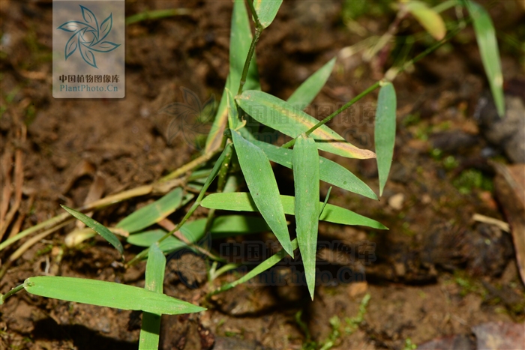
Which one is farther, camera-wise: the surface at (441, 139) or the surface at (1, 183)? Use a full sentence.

From the camera's viewpoint, the farther of the surface at (441, 139) and the surface at (1, 183) is the surface at (441, 139).

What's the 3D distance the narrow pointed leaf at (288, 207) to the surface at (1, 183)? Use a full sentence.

The 3D distance between the narrow pointed leaf at (288, 207) and the surface at (1, 183) comes to 9.2 centimeters.

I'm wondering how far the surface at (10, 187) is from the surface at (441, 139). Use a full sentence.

The real-world distance between the surface at (441, 139) and the surface at (10, 187) is approximately 15.3 centimeters.

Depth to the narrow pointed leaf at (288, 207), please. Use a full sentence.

From where the picture was taken, the narrow pointed leaf at (288, 207) is about 15.5 centimeters away.

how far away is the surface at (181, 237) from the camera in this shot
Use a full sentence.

From the viewpoint of this photo, the surface at (181, 237) is 17.5 centimeters away.

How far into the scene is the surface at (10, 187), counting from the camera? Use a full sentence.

The camera is separated from the surface at (10, 187) by 18.3 centimeters.

